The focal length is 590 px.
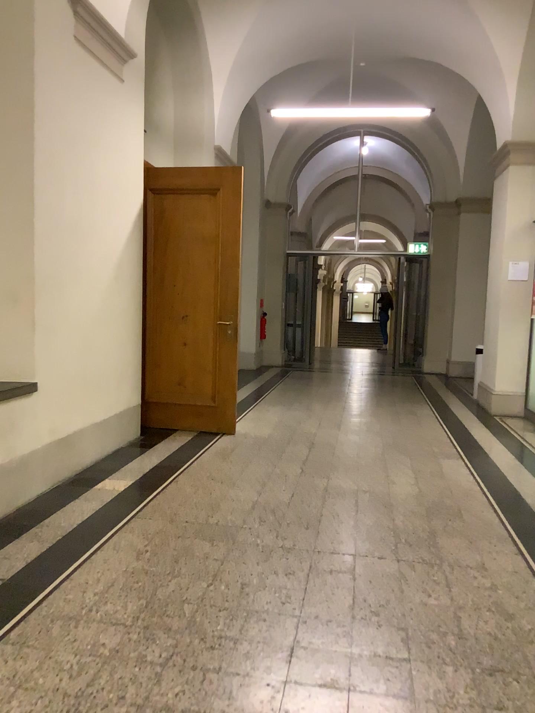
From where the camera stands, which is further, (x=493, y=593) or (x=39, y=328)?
(x=39, y=328)

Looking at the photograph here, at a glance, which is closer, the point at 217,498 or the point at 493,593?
the point at 493,593

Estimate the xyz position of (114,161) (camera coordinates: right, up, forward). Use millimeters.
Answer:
(-1139, 1401, 4426)

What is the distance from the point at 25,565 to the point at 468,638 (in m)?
1.85

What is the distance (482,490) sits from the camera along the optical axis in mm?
3818

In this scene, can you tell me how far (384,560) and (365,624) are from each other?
581 millimetres

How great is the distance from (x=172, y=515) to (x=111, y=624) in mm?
1087

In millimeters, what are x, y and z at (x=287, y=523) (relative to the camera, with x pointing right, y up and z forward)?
(111, -940, 3178)

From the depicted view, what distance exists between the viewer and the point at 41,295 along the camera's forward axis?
3.48 m

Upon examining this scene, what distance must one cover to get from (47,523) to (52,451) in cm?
67

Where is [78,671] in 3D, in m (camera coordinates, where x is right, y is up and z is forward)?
(-0.60, -1.03, 1.89)

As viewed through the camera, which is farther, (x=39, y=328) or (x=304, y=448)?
(x=304, y=448)

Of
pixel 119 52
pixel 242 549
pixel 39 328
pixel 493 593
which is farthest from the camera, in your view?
pixel 119 52

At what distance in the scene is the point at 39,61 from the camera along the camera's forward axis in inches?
132

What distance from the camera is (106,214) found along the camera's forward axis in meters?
4.30

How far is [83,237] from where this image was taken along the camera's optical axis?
3957 mm

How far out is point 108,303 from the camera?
4426mm

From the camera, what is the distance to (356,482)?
3943 millimetres

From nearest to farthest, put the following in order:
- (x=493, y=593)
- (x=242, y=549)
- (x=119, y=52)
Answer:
1. (x=493, y=593)
2. (x=242, y=549)
3. (x=119, y=52)

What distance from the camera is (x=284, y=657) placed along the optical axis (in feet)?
6.57

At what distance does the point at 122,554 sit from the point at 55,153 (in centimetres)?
235

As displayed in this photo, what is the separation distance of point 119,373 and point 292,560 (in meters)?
2.47

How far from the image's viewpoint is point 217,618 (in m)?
2.22
